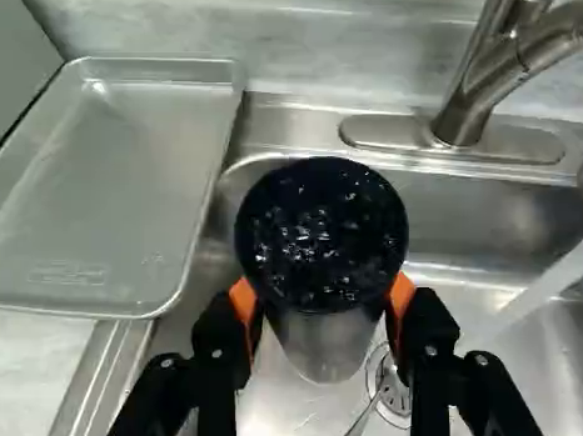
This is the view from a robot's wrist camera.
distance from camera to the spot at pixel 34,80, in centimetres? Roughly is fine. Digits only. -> 36
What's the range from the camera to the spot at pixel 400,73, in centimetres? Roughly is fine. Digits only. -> 36
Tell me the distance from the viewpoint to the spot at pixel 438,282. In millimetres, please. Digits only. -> 463
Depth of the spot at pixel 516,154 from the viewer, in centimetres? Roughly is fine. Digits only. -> 32
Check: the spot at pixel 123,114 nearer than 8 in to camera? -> no
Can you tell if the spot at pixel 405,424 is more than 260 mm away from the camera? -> yes
